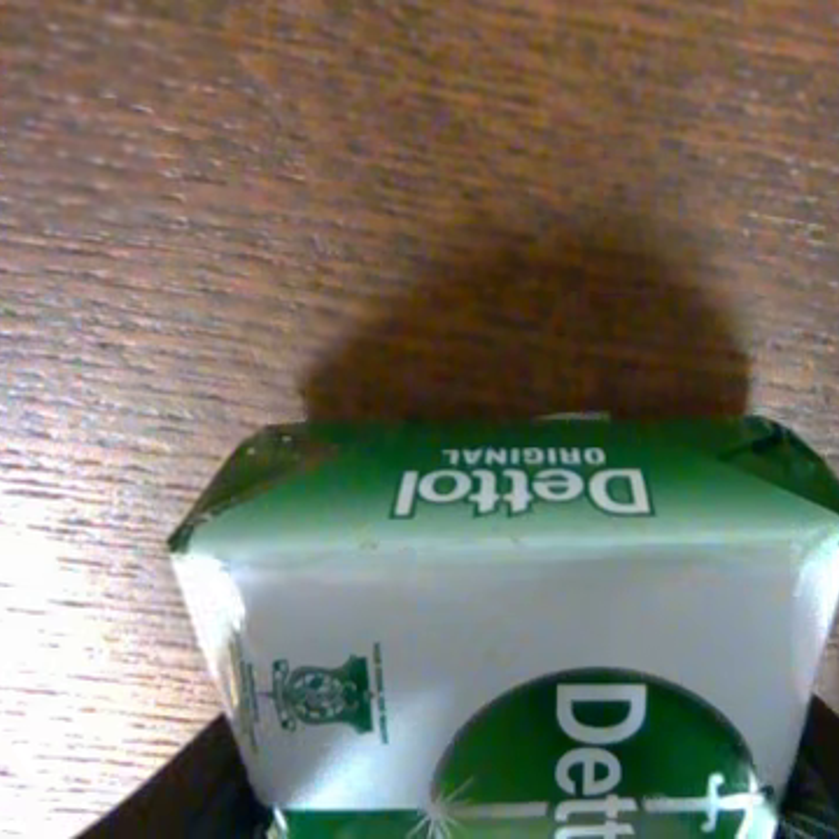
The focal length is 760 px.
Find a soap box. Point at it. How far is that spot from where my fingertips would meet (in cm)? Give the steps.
Where the fingertips would meet: at (524, 689), depth ≈ 9.5 cm
Soap box: at (518, 581), depth ≈ 5.7 cm
Forward = object depth - fingertip depth = 5.7 - 9.5 = -3.8 cm
Right of the fingertips ≈ 0.0 cm
Down from the fingertips ≈ -2.2 cm
Total distance = sqrt(forward^2 + right^2 + down^2) = sqrt((-3.8)^2 + 0.0^2 + (-2.2)^2) = 4.4 cm
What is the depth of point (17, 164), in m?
0.07
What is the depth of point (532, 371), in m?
0.08
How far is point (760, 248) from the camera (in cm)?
7.5
